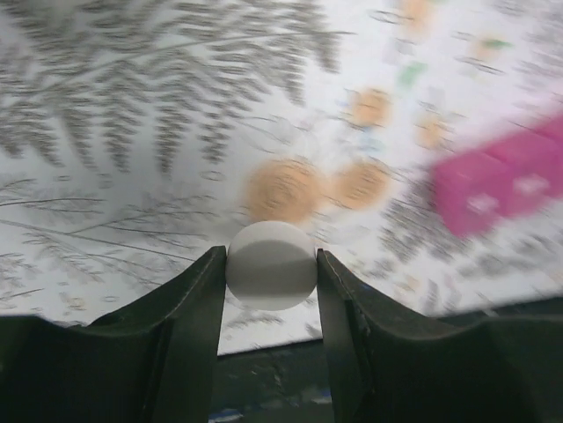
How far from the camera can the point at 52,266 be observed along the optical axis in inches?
6.51

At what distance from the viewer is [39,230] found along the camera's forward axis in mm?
154

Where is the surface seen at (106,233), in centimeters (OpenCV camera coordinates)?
(-7.9, 0.9, 16.2)

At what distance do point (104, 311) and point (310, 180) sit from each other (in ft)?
0.432

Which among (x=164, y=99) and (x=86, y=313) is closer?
(x=164, y=99)

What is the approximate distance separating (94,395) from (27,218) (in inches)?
5.27

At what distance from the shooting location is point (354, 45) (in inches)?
5.53

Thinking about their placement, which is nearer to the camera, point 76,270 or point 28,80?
point 28,80

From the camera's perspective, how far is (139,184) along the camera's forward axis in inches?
6.02

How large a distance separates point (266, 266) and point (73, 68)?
103 mm

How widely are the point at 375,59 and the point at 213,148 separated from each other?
79 millimetres

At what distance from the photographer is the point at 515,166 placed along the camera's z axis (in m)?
0.163

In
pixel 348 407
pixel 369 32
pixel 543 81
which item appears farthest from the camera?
pixel 543 81

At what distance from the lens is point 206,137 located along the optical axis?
0.485 feet

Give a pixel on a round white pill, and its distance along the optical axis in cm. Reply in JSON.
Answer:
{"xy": [270, 264], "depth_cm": 13.7}

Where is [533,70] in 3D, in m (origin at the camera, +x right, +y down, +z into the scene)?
(0.124, -0.069, 0.163)

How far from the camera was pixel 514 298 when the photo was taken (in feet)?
0.859

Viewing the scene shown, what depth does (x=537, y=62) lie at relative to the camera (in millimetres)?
161
